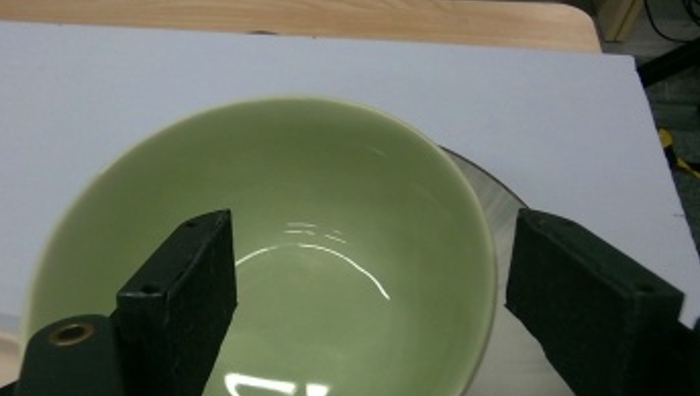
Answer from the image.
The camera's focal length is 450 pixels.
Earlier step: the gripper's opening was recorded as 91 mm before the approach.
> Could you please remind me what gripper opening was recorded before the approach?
The recorded gripper opening was 91 mm.
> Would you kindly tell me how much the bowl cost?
I'm sorry, but I can't tell the bowl's price from a photo.
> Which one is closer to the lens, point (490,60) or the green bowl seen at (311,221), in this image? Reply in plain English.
Point (490,60) and the green bowl seen at (311,221) differ in depth, and the closer of them is the green bowl seen at (311,221).
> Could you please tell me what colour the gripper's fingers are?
Black
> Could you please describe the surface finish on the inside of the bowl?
It is smooth and glossy, with bright light reflections.
